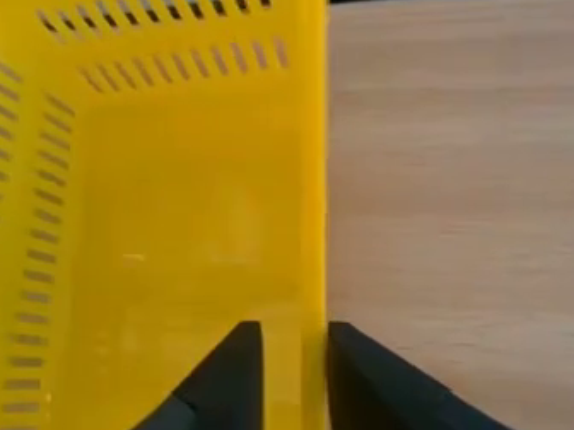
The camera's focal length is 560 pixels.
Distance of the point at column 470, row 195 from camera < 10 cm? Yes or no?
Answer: No.
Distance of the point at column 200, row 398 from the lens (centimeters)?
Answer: 6.7 cm.
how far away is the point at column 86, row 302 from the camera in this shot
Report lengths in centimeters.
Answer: 19.6 cm.
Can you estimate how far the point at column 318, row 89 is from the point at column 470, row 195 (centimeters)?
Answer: 8.3 cm.
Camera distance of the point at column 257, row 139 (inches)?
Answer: 7.9 in.
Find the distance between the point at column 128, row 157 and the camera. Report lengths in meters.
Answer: 0.210 m.
